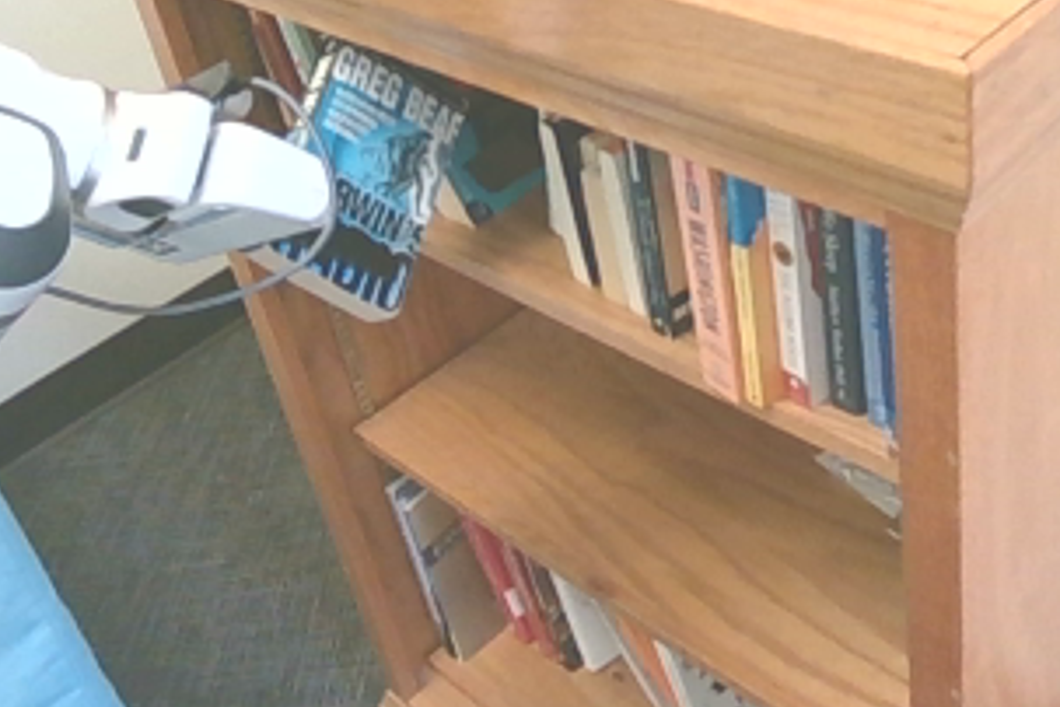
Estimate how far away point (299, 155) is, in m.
0.795
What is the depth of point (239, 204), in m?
0.772
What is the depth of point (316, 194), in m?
0.798
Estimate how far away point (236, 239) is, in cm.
85.6
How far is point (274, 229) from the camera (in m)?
0.822
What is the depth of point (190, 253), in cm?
90.4
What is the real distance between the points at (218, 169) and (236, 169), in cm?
1.0
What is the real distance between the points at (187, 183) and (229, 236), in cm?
9.8
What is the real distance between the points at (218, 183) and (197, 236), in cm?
10.8
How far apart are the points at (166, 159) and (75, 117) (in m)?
0.057
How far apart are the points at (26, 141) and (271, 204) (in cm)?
14.4
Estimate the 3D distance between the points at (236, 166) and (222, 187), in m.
0.014
